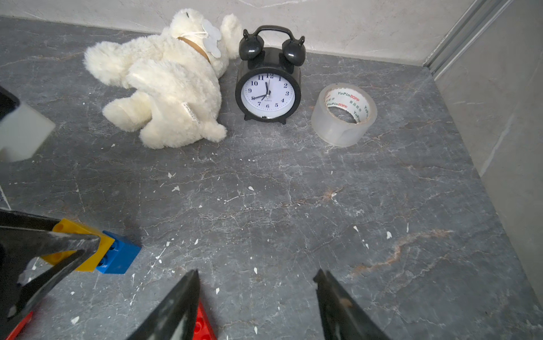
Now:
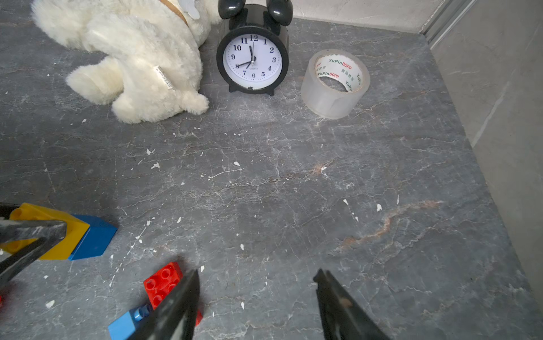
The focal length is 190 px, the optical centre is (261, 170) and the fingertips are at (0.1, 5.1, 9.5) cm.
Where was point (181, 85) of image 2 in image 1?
[203, 117]
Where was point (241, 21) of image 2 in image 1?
[259, 62]
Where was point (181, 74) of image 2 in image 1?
[204, 108]
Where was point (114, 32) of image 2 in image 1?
[151, 75]
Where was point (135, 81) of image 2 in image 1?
[164, 114]
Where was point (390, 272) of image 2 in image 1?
[402, 302]
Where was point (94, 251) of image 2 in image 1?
[118, 269]
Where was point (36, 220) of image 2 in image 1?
[77, 233]
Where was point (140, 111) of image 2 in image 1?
[165, 139]
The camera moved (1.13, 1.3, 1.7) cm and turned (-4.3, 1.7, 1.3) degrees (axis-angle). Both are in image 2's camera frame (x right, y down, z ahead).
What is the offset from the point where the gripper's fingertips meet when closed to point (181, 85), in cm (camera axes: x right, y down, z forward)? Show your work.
In image 1: (203, 117)
Lens distortion: small, but non-square pixels can throw off triangulation
Depth by eye ~ 23.7 cm
Right of the camera ~ -10.0 cm
Down from the camera ~ -9.8 cm
From the fingertips = (right, down, depth) - fingertips = (-10.0, -9.8, 23.7) - (0.1, 5.1, 9.5) = (-10.1, -14.9, 14.2) cm
Between the fingers? no
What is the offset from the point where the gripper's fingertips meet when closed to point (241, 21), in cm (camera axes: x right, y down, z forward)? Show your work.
In image 1: (259, 62)
Lens distortion: small
With the camera's turn undone = (259, 62) rotated by (4.3, -1.7, -1.3) degrees = (250, 42)
Parallax in y = 42 - 21 = 21 px
Pixels from centre = 42 - 170 = -128 px
Depth = (focal length * move down - pixels from centre * move ahead) / parallax = (190 * 1.3 - (-128) * 1.7) / 21 = (247 - (-217.6)) / 21 = 464.6 / 21 = 22.1 cm
Right of the camera ~ -2.3 cm
Down from the camera ~ -16.2 cm
From the fingertips = (right, down, depth) - fingertips = (-2.3, -16.2, 22.1) - (0.1, 5.1, 9.5) = (-2.4, -21.3, 12.6) cm
Between the fingers? no
